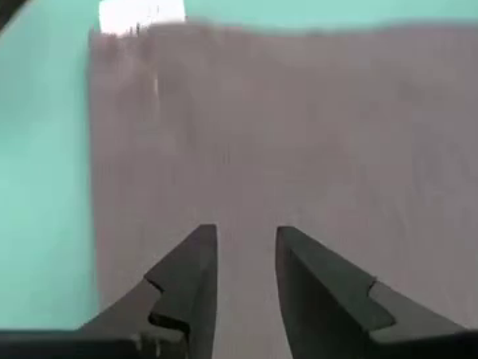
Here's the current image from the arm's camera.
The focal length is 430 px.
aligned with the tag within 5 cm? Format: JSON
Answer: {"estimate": false}
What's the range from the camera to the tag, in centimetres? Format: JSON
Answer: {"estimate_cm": 25.4}
